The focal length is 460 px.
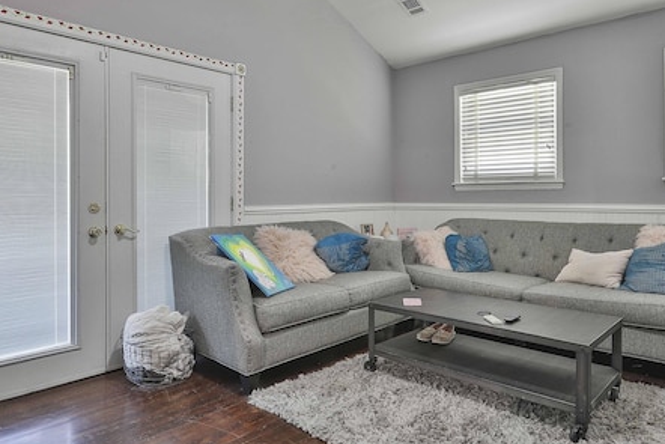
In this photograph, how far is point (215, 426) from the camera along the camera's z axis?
7.18 ft

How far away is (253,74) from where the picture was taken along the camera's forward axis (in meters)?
3.64

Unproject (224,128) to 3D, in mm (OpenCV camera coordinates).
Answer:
(-796, -700, 3440)

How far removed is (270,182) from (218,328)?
145cm

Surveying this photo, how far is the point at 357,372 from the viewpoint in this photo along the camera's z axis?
8.92 feet

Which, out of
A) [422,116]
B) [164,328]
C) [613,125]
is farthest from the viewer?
[422,116]

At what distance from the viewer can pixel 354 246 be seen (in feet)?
11.8

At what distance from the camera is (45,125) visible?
261 cm

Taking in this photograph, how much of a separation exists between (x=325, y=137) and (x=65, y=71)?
216 cm

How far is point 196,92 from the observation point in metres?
3.27

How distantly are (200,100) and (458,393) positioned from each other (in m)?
2.55

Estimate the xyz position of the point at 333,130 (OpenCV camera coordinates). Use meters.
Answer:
(0.01, -0.87, 4.33)

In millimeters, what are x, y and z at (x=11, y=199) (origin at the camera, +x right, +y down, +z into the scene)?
(-1703, -124, 2507)

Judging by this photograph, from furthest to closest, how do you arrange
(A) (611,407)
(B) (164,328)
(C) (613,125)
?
(C) (613,125) → (B) (164,328) → (A) (611,407)

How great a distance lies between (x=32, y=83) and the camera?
2557 millimetres

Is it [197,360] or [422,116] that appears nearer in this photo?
[197,360]

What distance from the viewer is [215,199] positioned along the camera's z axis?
3416 mm

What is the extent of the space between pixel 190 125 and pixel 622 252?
3130mm

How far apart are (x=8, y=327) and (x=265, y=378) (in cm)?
140

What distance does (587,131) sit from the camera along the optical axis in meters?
3.68

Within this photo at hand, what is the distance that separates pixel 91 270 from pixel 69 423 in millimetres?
891

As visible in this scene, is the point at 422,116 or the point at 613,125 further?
the point at 422,116

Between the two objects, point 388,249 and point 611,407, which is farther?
point 388,249
